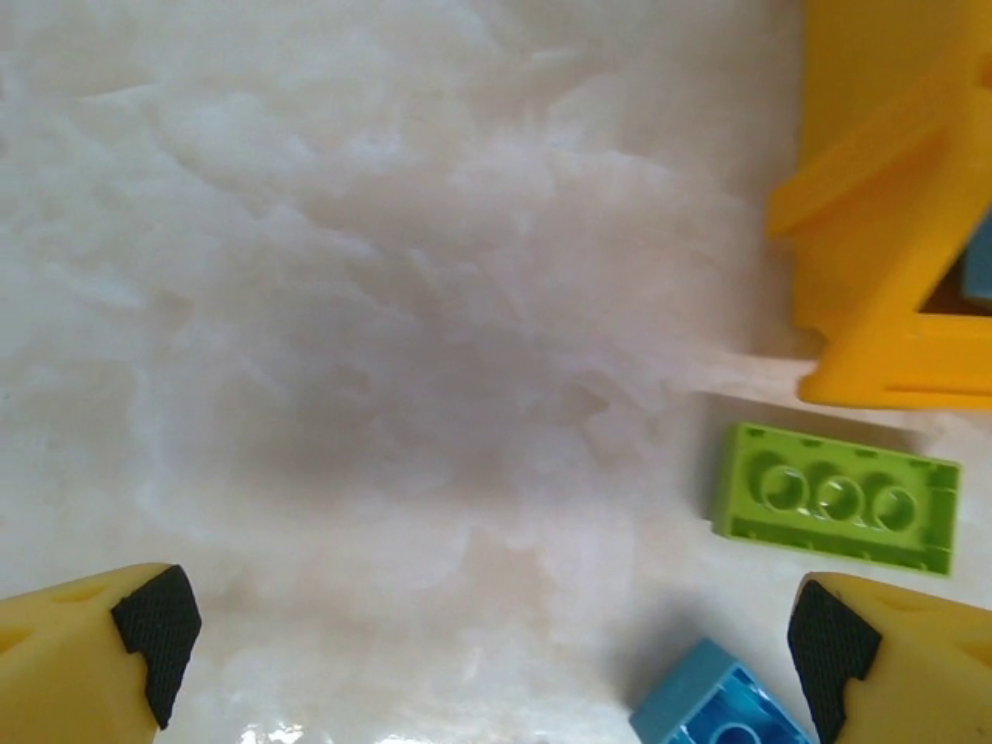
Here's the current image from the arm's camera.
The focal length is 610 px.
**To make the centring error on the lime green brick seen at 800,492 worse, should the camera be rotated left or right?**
Left

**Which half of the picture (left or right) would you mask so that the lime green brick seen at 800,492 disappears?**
Right

